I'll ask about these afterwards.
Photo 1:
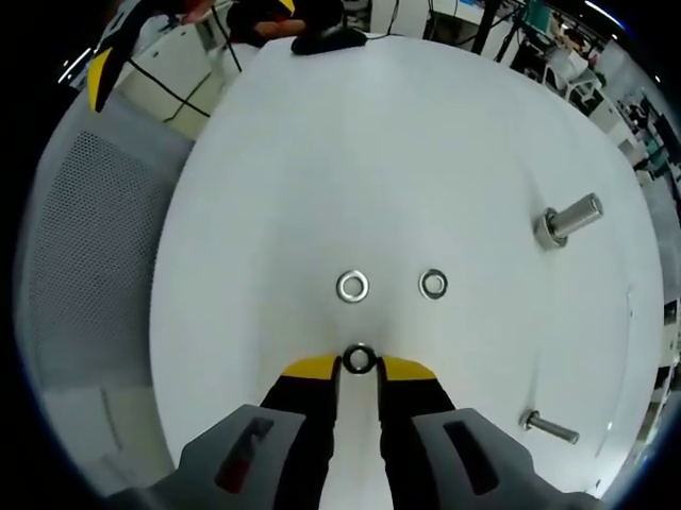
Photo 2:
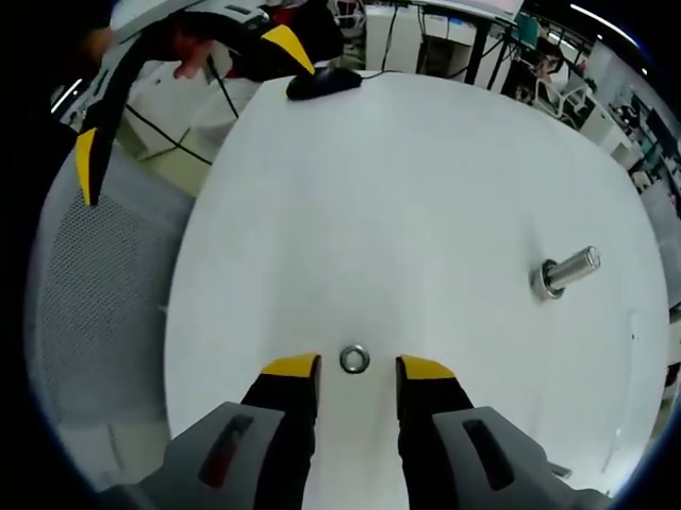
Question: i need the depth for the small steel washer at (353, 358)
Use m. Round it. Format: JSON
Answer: {"answer_m": 0.13}

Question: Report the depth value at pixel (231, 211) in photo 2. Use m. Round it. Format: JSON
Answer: {"answer_m": 0.18}

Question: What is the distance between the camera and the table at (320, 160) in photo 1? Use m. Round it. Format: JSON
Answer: {"answer_m": 0.15}

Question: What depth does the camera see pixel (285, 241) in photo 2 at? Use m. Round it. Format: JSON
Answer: {"answer_m": 0.16}

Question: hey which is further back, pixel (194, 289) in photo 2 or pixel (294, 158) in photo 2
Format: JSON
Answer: {"answer": "pixel (294, 158) in photo 2"}

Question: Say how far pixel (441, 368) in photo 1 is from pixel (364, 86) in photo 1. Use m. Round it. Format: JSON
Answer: {"answer_m": 0.25}

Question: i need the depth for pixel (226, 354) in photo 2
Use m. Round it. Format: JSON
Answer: {"answer_m": 0.13}

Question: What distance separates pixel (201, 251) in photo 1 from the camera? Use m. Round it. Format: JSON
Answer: {"answer_m": 0.14}

